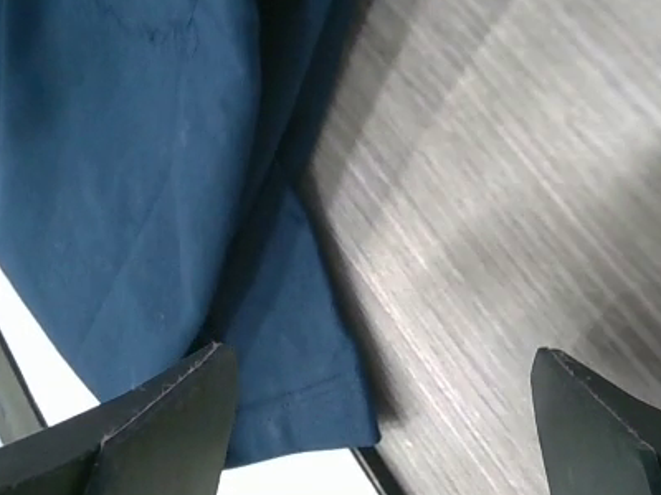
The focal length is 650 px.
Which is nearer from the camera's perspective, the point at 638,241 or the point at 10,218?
the point at 638,241

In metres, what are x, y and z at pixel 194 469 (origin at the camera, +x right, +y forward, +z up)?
(-0.025, 0.120, -0.041)

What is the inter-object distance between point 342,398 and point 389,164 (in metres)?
0.079

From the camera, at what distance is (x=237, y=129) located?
18.6cm

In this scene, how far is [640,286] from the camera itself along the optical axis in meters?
0.135

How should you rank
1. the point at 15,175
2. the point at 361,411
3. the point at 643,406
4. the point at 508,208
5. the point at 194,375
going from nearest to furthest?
the point at 643,406, the point at 194,375, the point at 508,208, the point at 361,411, the point at 15,175

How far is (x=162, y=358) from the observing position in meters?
0.245

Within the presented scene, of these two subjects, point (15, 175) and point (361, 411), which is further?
point (15, 175)

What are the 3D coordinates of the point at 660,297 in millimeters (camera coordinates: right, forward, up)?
(71, 132, -11)

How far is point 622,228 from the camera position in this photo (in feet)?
0.444

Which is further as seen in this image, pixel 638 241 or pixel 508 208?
pixel 508 208

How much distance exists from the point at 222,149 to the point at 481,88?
77 millimetres

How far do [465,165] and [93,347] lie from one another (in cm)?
18.3

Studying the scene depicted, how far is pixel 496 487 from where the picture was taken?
0.585ft

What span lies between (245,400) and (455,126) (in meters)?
0.138

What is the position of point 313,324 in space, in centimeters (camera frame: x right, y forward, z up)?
(-0.5, 21.5, -2.5)

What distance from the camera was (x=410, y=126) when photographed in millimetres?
174

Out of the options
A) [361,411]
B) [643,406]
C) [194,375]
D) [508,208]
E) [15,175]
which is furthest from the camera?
[15,175]

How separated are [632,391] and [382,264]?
0.262 feet

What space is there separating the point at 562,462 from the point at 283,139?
131 mm

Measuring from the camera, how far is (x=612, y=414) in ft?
0.309

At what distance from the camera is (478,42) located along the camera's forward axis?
15.3 centimetres

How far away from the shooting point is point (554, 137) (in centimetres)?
14.3
